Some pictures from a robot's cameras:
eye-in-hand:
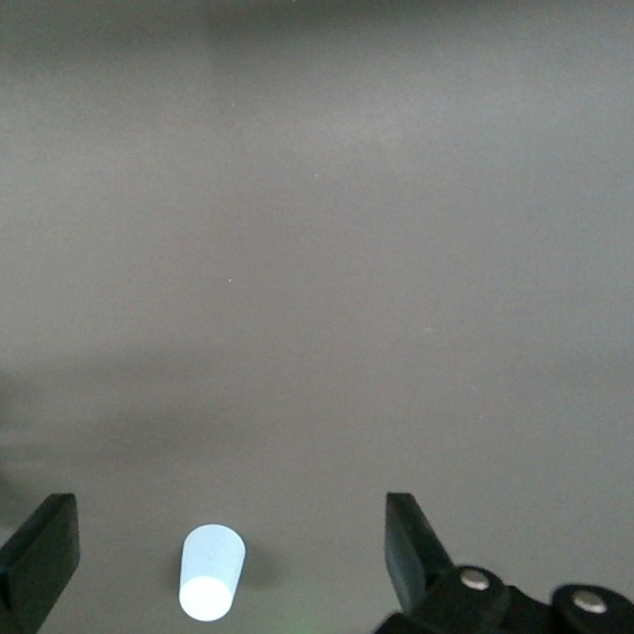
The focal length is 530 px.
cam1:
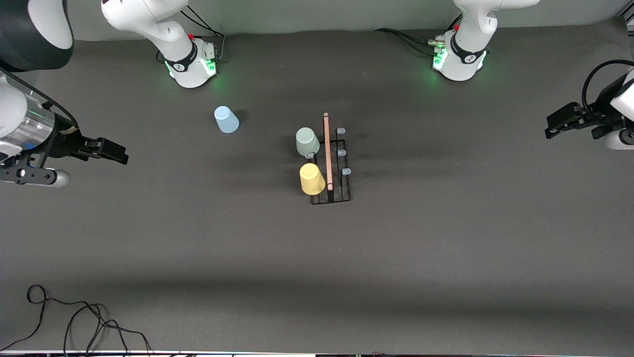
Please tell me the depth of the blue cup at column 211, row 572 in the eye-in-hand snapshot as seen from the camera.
0.558 m
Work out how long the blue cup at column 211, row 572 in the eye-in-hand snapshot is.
0.104 m
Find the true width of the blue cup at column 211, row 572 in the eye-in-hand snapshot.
0.067 m
